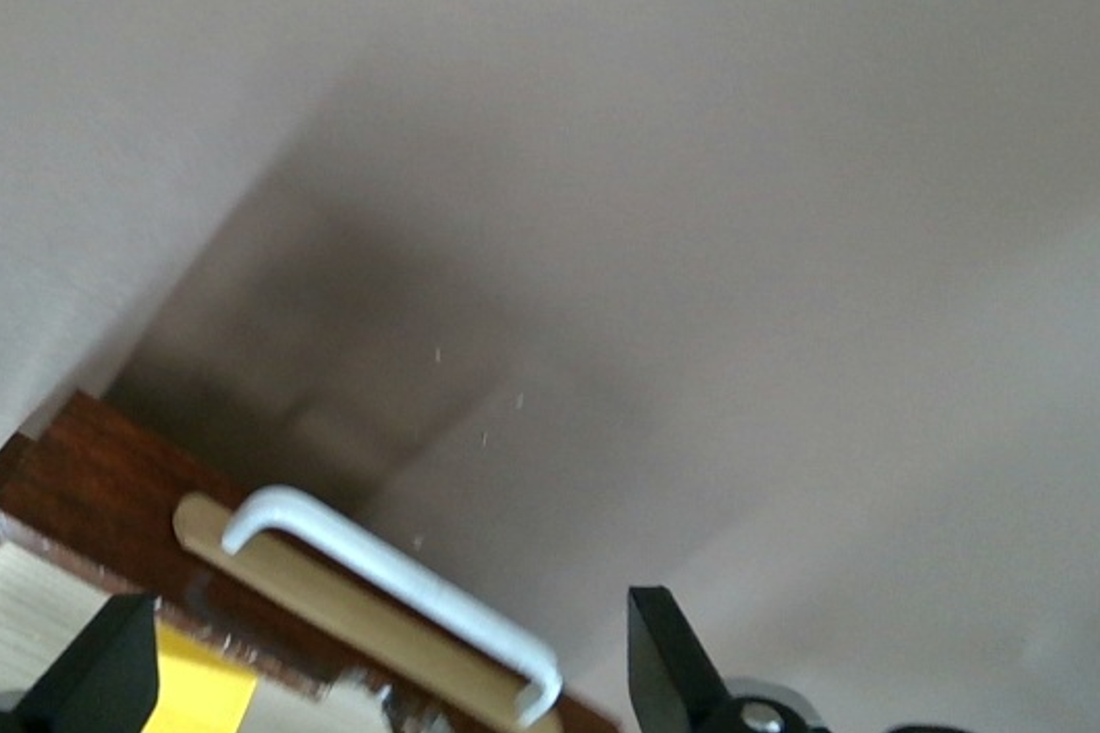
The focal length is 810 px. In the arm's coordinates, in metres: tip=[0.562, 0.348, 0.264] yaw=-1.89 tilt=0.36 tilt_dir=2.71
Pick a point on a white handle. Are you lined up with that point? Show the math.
White handle: pixel (277, 507)
Spot straight below the gripper: (437, 193)
Offset right in the image ≈ -0.058 m
Offset up in the image ≈ -0.077 m
Image right, in the arm's axes = (cos(yaw), sin(yaw)) = (cos(-1.89), sin(-1.89)) = (-0.314, -0.949)
Image up, in the arm's axes = (-sin(yaw), cos(yaw)) = (0.949, -0.314)
Move = offset right × image right + offset up × image up = -0.058 × (-0.314, -0.949) + (-0.077) × (0.949, -0.314) = (-0.055, 0.079) m
New position = tip + move = (0.562, 0.348) + (-0.055, 0.079) = (0.507, 0.427) m
Length of the move = √((-0.055)² + 0.079²) = 0.096 m
Lined up (within 0.02 m)? 0.096 ≥ 0.02, so no
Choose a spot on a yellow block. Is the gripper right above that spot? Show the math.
Yellow block: pixel (206, 692)
Spot straight below the gripper: (437, 193)
Offset right in the image ≈ -0.089 m
Offset up in the image ≈ -0.152 m
Image right, in the arm's axes = (cos(yaw), sin(yaw)) = (cos(-1.89), sin(-1.89)) = (-0.314, -0.949)
Image up, in the arm's axes = (-sin(yaw), cos(yaw)) = (0.949, -0.314)
Move = offset right × image right + offset up × image up = -0.089 × (-0.314, -0.949) + (-0.152) × (0.949, -0.314) = (-0.116, 0.132) m
New position = tip + move = (0.562, 0.348) + (-0.116, 0.132) = (0.446, 0.480) m
Length of the move = √((-0.116)² + 0.132²) = 0.176 m
Lined up (within 0.02 m)? 0.176 ≥ 0.02, so no
